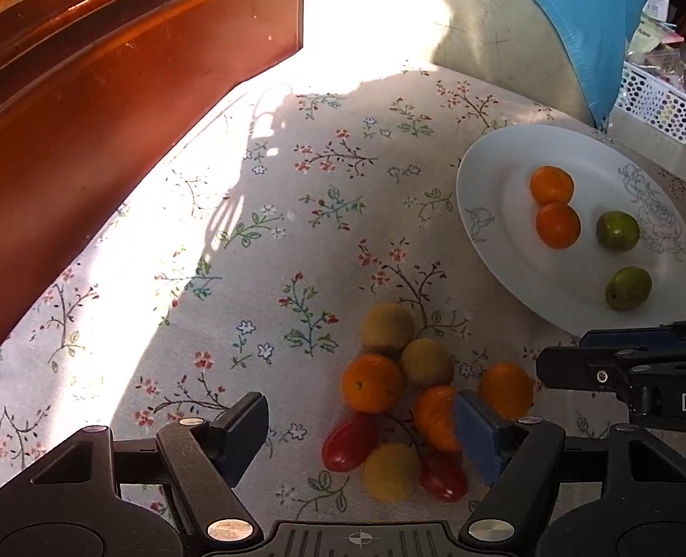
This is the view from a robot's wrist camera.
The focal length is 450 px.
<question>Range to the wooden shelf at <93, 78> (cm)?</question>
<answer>22.4 centimeters</answer>
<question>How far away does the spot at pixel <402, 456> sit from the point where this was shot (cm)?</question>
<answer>18.1 centimeters</answer>
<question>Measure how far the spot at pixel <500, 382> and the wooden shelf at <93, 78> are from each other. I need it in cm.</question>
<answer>28.9 centimeters</answer>
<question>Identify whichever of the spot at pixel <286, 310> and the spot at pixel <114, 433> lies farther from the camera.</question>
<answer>The spot at pixel <286, 310></answer>
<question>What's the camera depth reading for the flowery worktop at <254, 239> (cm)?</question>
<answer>27.6 centimeters</answer>
